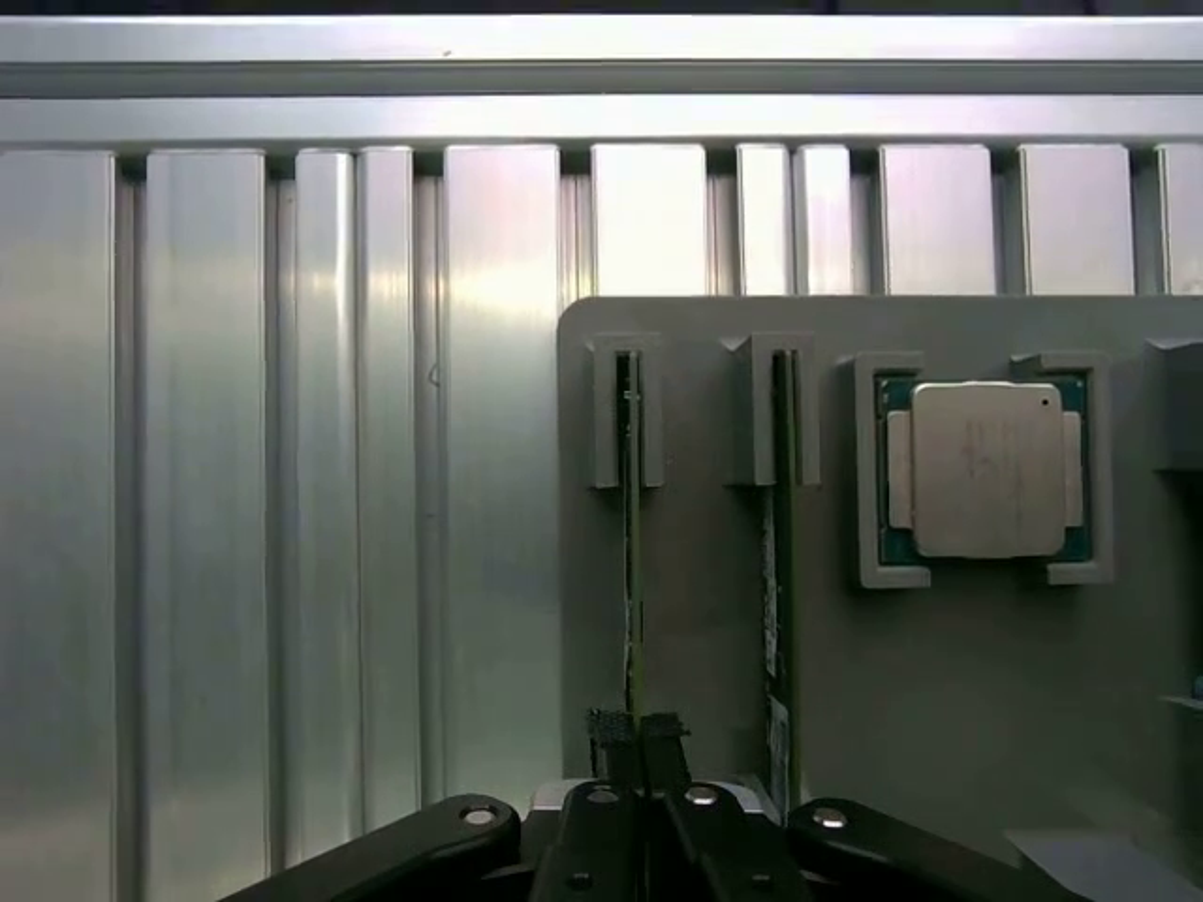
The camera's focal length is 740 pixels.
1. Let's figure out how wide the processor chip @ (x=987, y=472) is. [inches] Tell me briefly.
Measured across, the processor chip @ (x=987, y=472) comes to 2.0 in.
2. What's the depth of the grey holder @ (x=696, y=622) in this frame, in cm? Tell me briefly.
The camera is separated from the grey holder @ (x=696, y=622) by 18.7 cm.
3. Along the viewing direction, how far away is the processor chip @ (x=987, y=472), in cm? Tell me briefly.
From the viewpoint of this photo, the processor chip @ (x=987, y=472) is 17.8 cm away.
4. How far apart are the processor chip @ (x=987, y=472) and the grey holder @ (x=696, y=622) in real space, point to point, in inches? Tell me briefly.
The distance separating the processor chip @ (x=987, y=472) and the grey holder @ (x=696, y=622) is roughly 3.1 in.
